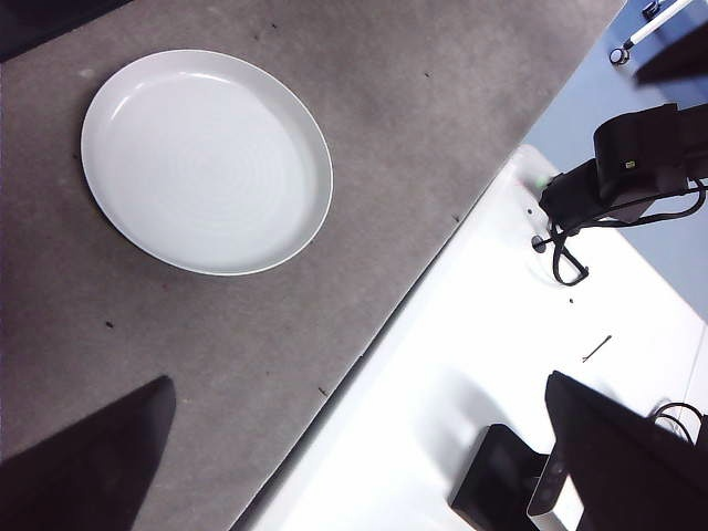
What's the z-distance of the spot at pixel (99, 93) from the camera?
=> Estimated at 36.0 centimetres.
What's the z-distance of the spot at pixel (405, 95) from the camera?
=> Estimated at 51.7 centimetres.
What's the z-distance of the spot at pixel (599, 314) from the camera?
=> Estimated at 55.3 centimetres.
